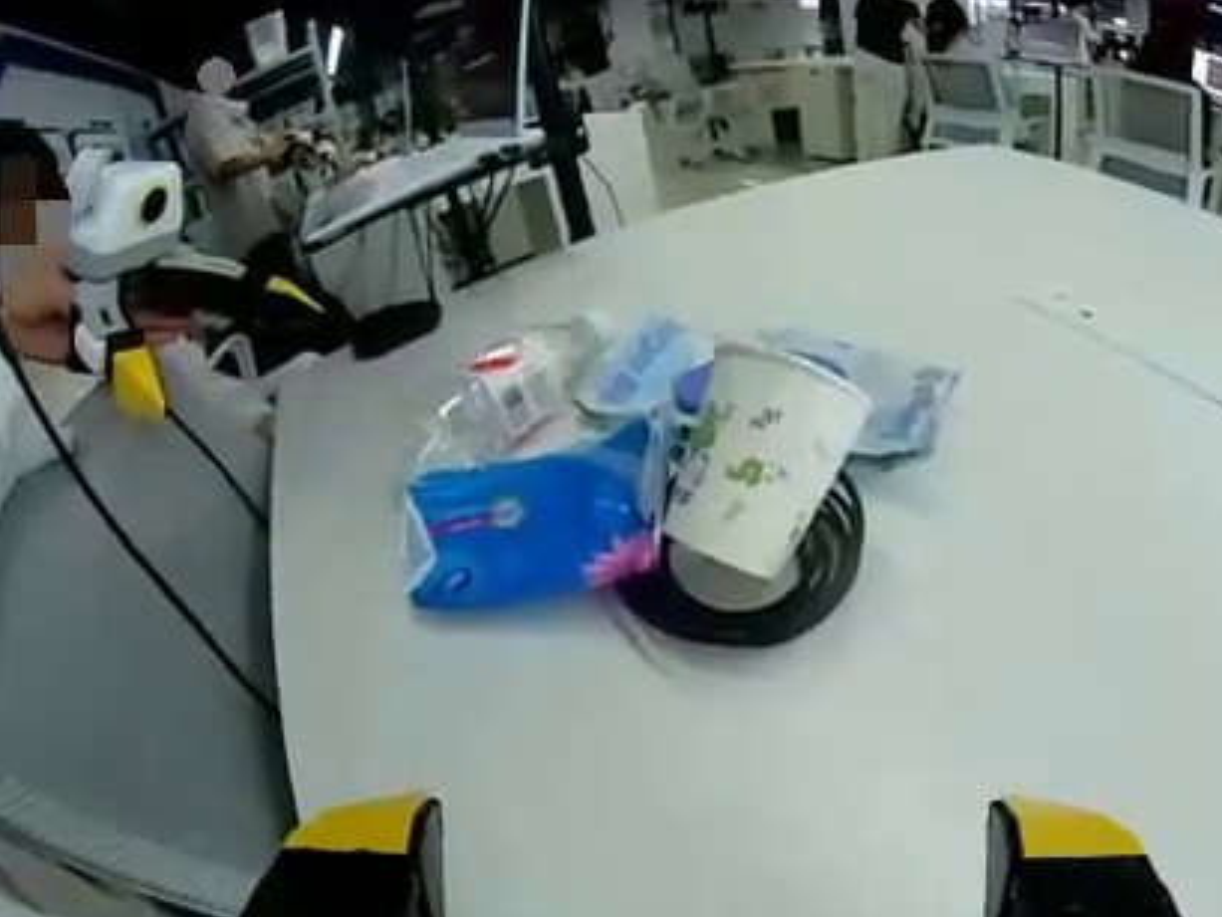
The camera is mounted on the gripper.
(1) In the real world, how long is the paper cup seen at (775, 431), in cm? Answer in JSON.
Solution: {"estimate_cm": 8.0}
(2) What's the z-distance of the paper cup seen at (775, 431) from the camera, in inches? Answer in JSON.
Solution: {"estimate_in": 9.0}
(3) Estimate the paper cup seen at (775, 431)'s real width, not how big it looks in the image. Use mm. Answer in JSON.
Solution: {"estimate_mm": 55}
